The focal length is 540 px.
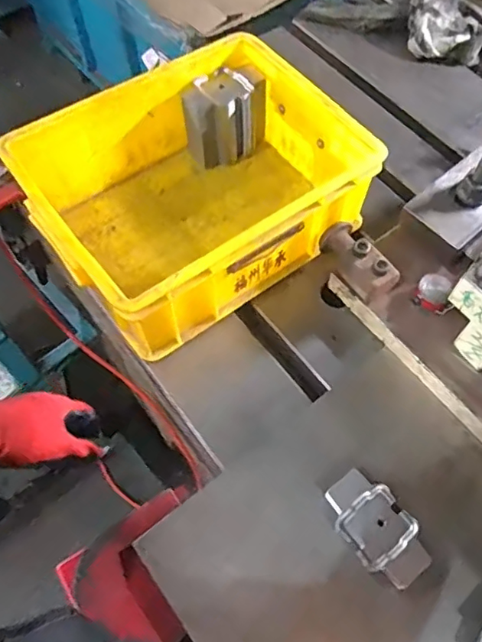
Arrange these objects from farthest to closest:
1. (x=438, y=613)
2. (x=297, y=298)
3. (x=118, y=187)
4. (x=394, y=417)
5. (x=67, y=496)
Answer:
1. (x=67, y=496)
2. (x=118, y=187)
3. (x=297, y=298)
4. (x=394, y=417)
5. (x=438, y=613)

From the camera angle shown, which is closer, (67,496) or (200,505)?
(200,505)

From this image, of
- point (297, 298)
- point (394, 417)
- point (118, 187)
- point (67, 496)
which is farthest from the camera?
point (67, 496)

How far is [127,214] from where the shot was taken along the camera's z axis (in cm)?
69.0

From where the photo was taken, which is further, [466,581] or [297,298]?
[297,298]

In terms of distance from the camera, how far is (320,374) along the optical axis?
586 millimetres

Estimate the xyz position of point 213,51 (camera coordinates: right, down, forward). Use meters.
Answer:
(-0.033, -0.333, 0.666)

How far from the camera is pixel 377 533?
0.493m

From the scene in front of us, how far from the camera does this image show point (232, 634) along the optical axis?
0.482 meters

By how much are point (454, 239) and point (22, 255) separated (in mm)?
624

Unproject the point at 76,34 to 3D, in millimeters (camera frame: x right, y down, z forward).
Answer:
(-650, -1138, 2183)

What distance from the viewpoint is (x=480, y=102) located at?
78.6 centimetres

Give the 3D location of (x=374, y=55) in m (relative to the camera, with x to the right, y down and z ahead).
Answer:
(0.221, -0.439, 0.873)

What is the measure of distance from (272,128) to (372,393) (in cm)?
38.1

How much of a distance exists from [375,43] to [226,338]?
0.610 m

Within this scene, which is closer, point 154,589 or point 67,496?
point 154,589

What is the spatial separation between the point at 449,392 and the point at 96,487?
1.147 m

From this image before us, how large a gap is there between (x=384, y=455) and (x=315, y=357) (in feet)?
0.419

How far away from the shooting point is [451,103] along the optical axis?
2.629 feet

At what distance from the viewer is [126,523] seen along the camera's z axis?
1.759 ft

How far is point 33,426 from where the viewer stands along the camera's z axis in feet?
1.585

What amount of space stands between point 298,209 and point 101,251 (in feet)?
0.838

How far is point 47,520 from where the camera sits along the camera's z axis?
143.7 cm
